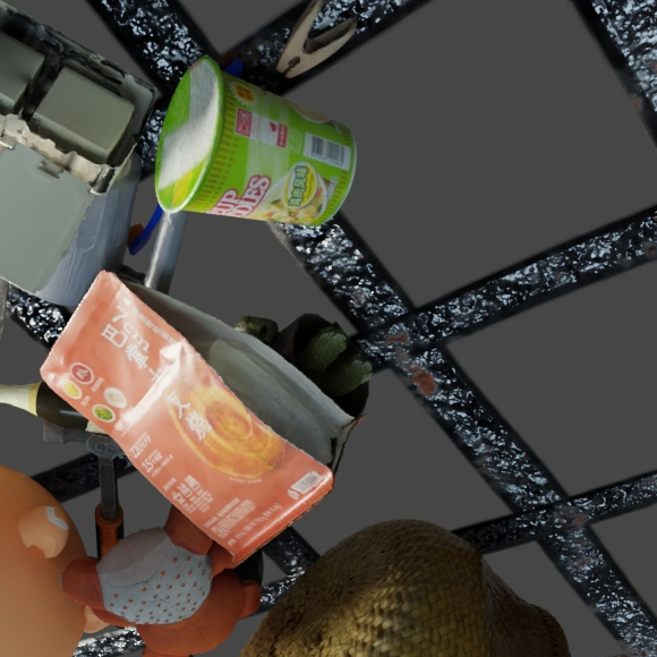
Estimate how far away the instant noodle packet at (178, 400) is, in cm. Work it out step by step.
Opposite edges: (84, 295), (312, 507)
Physical size: about 23.5 cm
Size in pixels = sqrt((312 - 84)^2 + (507 - 295)^2) = 311 px
Focal length: about 1040 px
Distance = focal length * physical size / size in pixels = 1040 * 23.5 / 311 = 78.6 cm
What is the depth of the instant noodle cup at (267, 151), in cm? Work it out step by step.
Opposite edges: (157, 144), (355, 144)
Physical size: about 12.9 cm
Size in pixels = 355 - 157 = 198 px
Distance = focal length * physical size / size in pixels = 1040 * 12.9 / 198 = 67.8 cm
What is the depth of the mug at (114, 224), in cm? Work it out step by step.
Opposite edges: (136, 156), (46, 302)
Physical size: about 12.5 cm
Size in pixels = sqrt((136 - 46)^2 + (302 - 156)^2) = 172 px
Distance = focal length * physical size / size in pixels = 1040 * 12.5 / 172 = 75.6 cm
